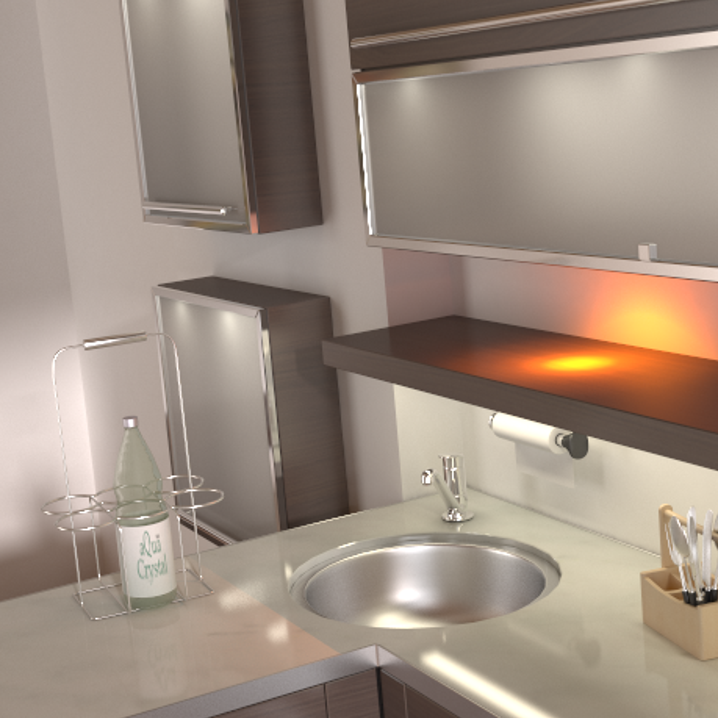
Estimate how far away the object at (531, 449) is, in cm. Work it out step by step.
Edge pixels: (495, 434), (577, 460)
Actual span ~ 15.1 cm
Span in the image = sqrt((577 - 495)**2 + (460 - 434)**2) = 86 px
Focal length ~ 1390 px
Distance from the camera = focal length * actual span / span in the image = 1390 * 15.1 / 86 = 244.1 cm
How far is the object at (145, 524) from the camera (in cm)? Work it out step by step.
Edge pixels: (132, 415), (153, 607)
Actual span ~ 32.0 cm
Span in the image = sqrt((153 - 132)**2 + (607 - 415)**2) = 193 px
Distance from the camera = focal length * actual span / span in the image = 1390 * 32.0 / 193 = 230.5 cm
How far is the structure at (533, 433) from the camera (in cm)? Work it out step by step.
Edge pixels: (489, 422), (588, 449)
Actual span ~ 18.0 cm
Span in the image = sqrt((588 - 489)**2 + (449 - 422)**2) = 103 px
Distance from the camera = focal length * actual span / span in the image = 1390 * 18.0 / 103 = 242.9 cm
